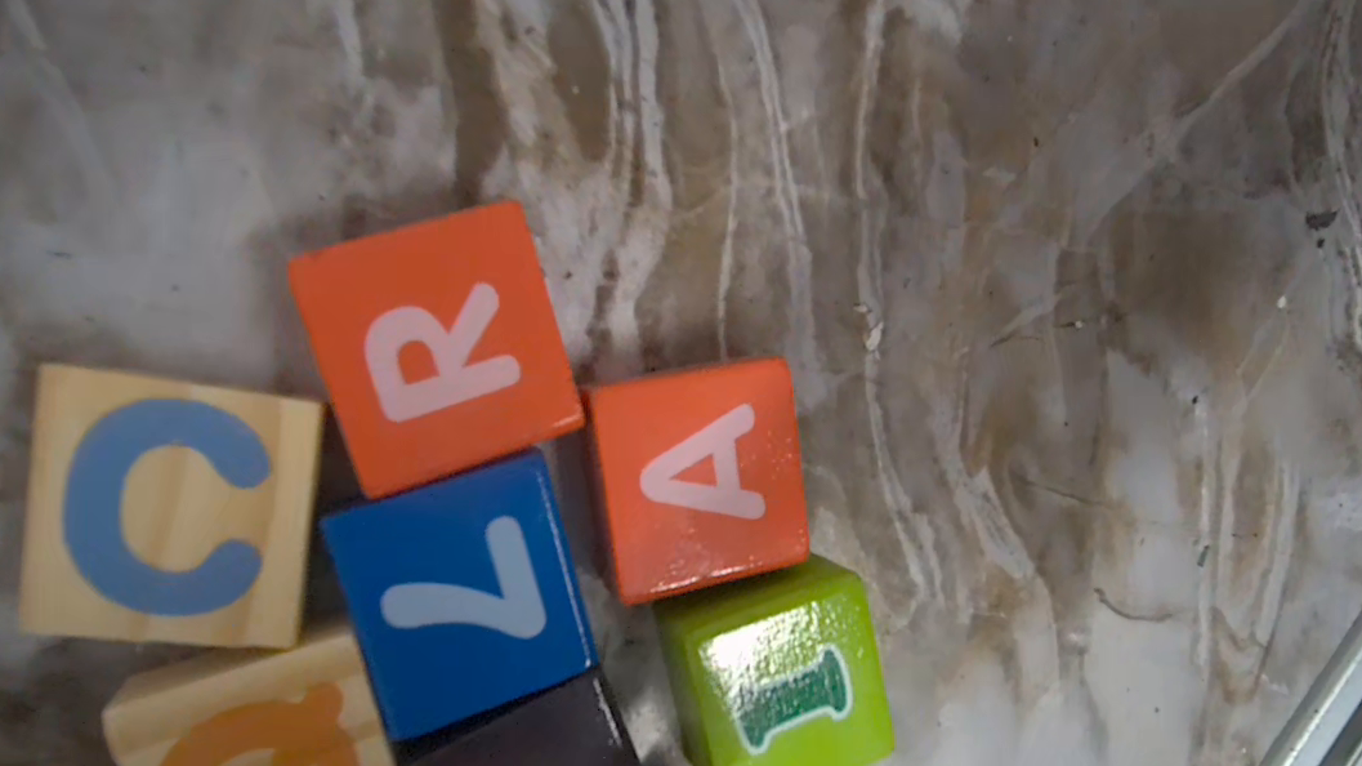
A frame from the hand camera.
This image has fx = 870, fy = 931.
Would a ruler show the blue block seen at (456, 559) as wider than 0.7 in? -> yes
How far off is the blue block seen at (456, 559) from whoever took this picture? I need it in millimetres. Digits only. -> 115
